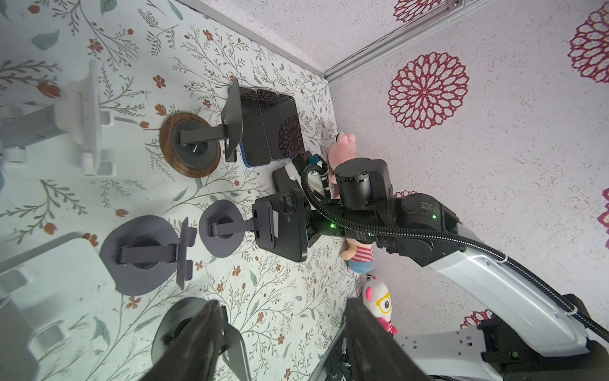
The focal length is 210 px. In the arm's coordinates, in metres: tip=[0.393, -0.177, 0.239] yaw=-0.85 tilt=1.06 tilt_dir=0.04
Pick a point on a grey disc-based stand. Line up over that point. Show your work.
Grey disc-based stand: at (142, 253)
Spot straight below the gripper: (129, 277)
Error right in the image ≈ 0.001 m
Error up in the image ≈ 0.025 m
Image right, in the arm's axes = (cos(yaw), sin(yaw)) = (cos(-0.85), sin(-0.85)) = (0.660, -0.751)
Image up, in the arm's axes = (-sin(yaw), cos(yaw)) = (0.751, 0.660)
Move = error right × image right + error up × image up = 0.001 × (0.660, -0.751) + 0.025 × (0.751, 0.660) = (0.019, 0.016) m
Target = tip + move = (0.393, -0.177) + (0.019, 0.016) = (0.412, -0.161) m
Length of the move = √(0.019² + 0.016²) = 0.025 m
Lined up before moving (within 0.02 m)? 0.025 ≥ 0.02, so no
